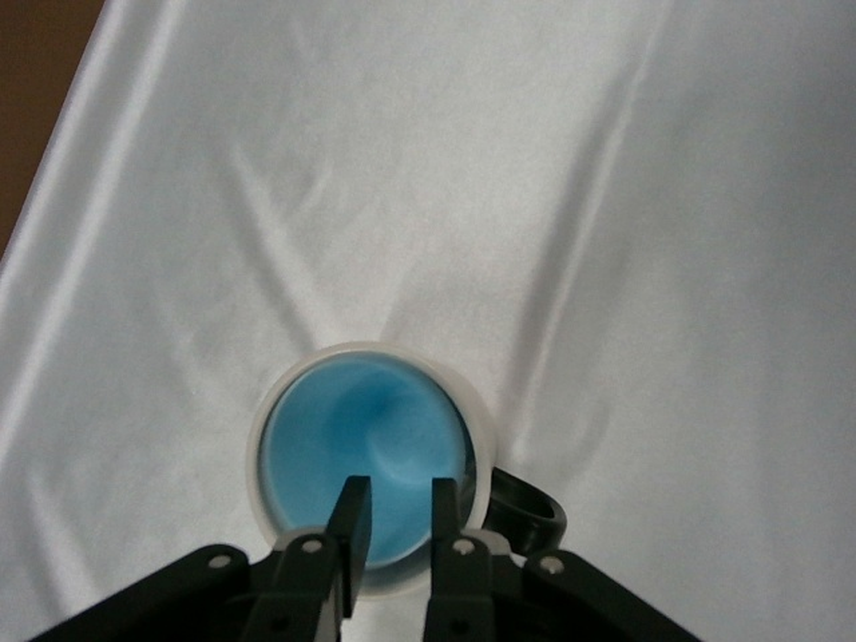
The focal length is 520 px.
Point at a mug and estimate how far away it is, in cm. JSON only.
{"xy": [369, 408], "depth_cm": 25.4}
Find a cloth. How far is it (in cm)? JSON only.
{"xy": [581, 201], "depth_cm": 26.8}
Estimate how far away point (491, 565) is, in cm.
12.0
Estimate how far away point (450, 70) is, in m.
0.289
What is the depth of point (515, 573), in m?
0.116
